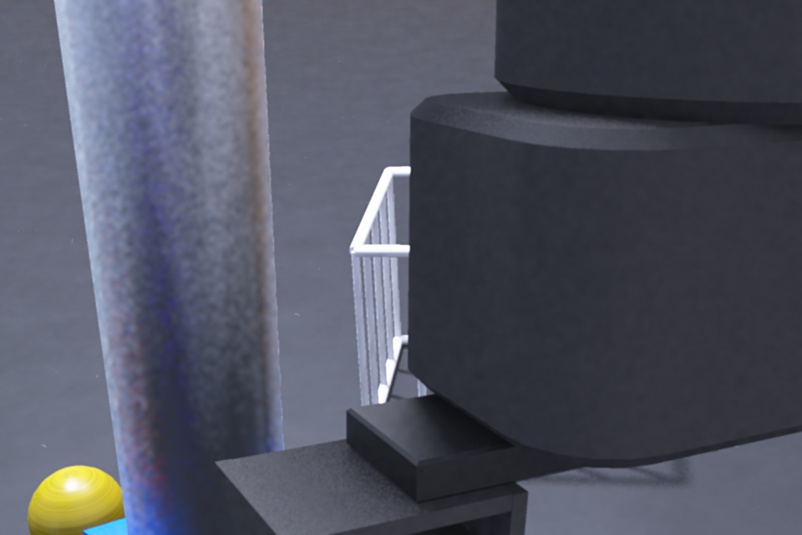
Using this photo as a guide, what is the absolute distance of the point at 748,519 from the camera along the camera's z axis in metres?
0.81

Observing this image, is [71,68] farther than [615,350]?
Yes

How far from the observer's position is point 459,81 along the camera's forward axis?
2072 millimetres

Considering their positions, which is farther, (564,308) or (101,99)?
(101,99)

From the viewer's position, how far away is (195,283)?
382 mm

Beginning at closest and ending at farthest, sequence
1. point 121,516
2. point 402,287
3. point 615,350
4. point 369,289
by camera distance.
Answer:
point 615,350 < point 121,516 < point 369,289 < point 402,287

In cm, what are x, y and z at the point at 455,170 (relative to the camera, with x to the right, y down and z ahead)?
(0.7, -1.3, 15.6)

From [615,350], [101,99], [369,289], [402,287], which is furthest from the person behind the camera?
[402,287]

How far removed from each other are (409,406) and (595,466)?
3.2 cm

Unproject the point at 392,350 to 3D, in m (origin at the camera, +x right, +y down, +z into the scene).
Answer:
(-0.008, 0.075, 1.040)

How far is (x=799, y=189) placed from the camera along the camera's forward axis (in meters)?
0.15

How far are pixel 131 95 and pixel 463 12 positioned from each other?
2.43 m

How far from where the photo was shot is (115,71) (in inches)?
13.63

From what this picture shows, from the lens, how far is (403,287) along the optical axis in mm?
1222

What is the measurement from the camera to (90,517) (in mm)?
769

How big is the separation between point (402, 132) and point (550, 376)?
1.65 meters

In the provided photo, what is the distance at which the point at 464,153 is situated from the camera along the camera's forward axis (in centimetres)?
15.4

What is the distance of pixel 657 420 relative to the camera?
144mm

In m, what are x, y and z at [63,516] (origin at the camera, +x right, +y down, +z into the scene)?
(-0.225, 0.166, 0.765)

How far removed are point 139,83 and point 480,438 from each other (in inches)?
8.87

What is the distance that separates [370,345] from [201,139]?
584mm

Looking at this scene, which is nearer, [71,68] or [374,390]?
[71,68]

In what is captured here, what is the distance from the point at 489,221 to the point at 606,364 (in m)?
0.02
